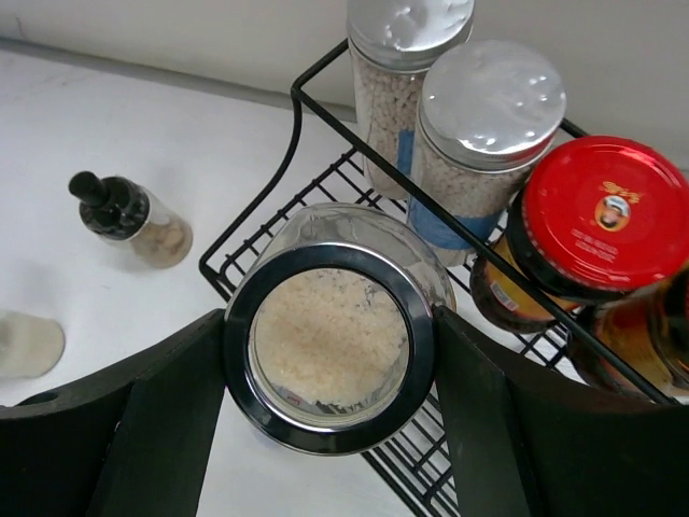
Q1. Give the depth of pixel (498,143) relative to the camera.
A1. ~16.4 cm

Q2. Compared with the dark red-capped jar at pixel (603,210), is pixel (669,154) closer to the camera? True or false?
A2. false

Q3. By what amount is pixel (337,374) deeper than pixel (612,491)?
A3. ~8.3 cm

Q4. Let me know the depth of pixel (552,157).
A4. ~17.5 cm

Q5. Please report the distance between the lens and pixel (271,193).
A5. ~49.6 cm

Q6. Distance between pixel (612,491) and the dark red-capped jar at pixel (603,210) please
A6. ~14.1 cm

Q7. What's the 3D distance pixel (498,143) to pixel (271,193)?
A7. ~36.4 cm

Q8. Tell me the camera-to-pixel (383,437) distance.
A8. ~13.5 cm

